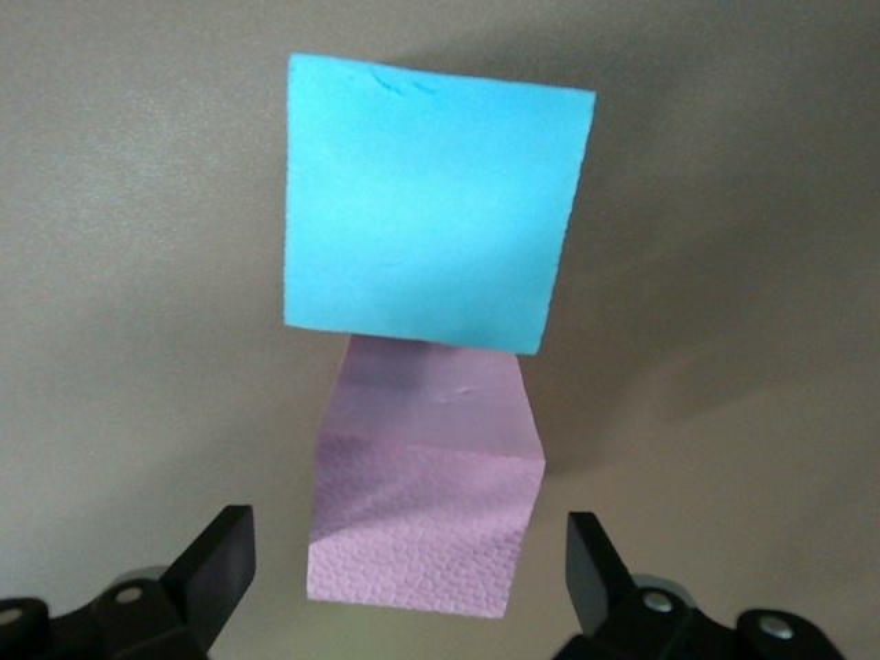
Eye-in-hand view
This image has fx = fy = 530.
**How far does the pink block sit from the gripper fingertips, in centimeters?**
Approximately 3.3 centimetres.

